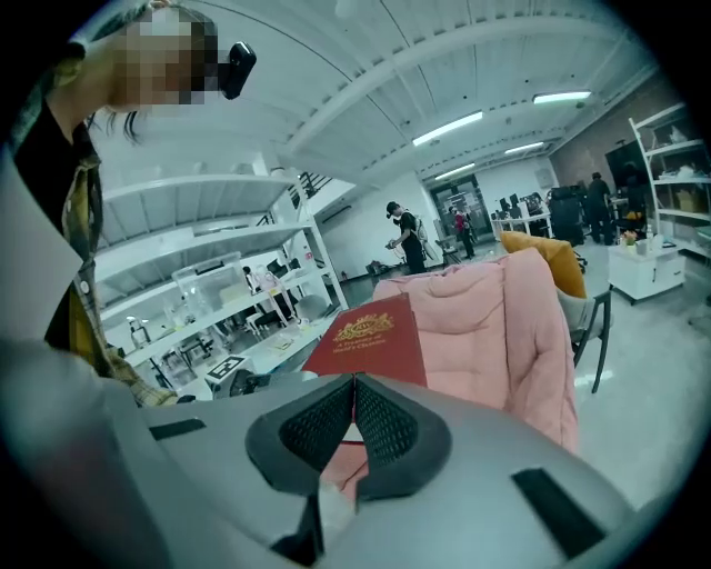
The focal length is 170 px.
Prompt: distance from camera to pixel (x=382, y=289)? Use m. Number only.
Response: 0.73

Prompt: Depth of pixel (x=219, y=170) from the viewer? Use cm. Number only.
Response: 204

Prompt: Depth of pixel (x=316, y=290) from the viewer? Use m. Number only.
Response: 1.81

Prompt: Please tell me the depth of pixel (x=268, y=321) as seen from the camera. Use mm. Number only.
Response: 2101

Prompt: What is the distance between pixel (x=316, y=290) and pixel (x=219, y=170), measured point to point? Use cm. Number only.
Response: 279

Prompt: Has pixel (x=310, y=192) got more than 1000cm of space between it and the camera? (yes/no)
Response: No

